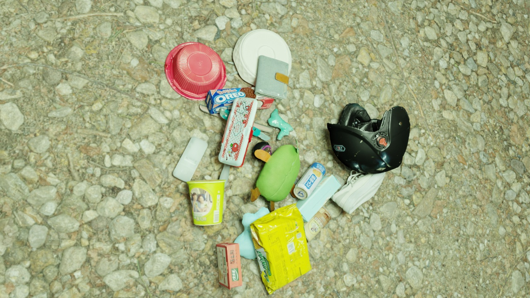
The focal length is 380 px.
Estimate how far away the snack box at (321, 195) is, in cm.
120.6
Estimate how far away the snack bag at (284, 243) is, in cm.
109.9
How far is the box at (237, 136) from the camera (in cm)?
109.8
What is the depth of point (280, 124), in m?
1.221
